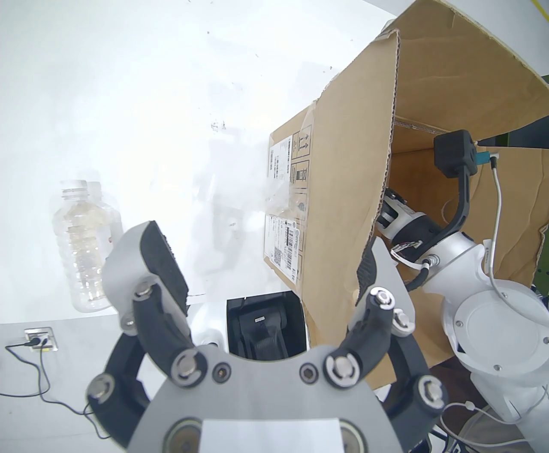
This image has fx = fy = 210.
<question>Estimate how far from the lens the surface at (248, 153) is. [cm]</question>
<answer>Around 35.9 centimetres.</answer>
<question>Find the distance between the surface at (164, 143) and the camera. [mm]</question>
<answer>Approximately 314 millimetres.</answer>
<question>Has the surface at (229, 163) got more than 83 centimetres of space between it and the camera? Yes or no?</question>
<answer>no</answer>
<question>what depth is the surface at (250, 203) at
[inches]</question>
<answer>The camera is 14.8 inches from the surface at (250, 203).</answer>
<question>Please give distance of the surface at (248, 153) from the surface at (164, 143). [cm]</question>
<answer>It's about 13.5 centimetres.</answer>
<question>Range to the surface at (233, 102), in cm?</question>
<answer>It's about 33.5 centimetres away.</answer>
